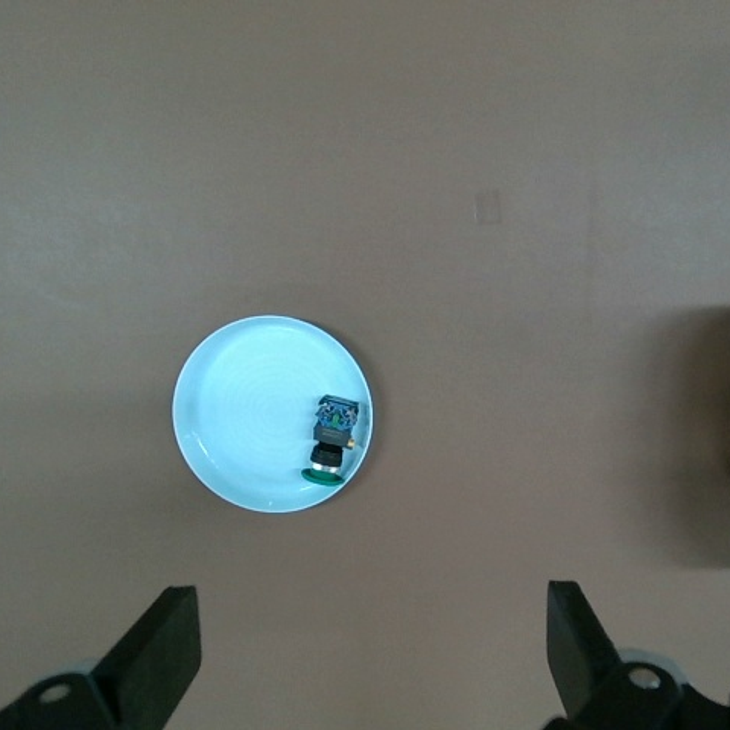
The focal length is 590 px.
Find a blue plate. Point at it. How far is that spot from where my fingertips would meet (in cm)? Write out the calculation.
Where the fingertips would meet: pixel (377, 594), depth ≈ 16.4 cm
Blue plate: pixel (251, 387), depth ≈ 55.6 cm
Forward = object depth - fingertip depth = 55.6 - 16.4 = 39.2 cm
Right of the fingertips ≈ -14.3 cm
Down from the fingertips ≈ -4.7 cm
Straight-line distance = √(forward² + right² + down²) = √(39.2² + (-14.3)² + (-4.7)²) = 42.0 cm
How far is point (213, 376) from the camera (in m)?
0.55
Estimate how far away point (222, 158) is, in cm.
53.6
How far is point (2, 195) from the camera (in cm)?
54.2
